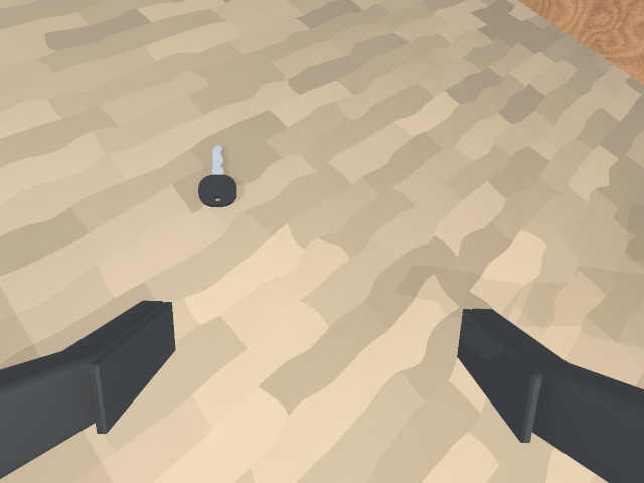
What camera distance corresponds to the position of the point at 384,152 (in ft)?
0.845

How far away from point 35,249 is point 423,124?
292mm

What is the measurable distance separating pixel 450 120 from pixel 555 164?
102 mm

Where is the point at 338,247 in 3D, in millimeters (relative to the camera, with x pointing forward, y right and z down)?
(213, 11, 4)

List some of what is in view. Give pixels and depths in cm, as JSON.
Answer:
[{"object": "key", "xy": [217, 184], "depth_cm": 21.5}]

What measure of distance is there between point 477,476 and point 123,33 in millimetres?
403

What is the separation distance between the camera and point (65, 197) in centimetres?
19.7

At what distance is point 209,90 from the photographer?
0.842 feet

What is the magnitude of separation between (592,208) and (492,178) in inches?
3.52

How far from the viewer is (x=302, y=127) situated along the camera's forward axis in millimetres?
255

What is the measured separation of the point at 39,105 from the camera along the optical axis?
8.81 inches

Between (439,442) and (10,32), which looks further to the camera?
(10,32)

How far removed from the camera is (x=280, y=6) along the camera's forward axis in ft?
1.060

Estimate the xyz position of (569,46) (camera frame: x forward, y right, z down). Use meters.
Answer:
(0.383, 0.298, -0.235)

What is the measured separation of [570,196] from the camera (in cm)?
27.0

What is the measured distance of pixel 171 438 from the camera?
153 millimetres

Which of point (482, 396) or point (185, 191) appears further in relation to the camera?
point (185, 191)
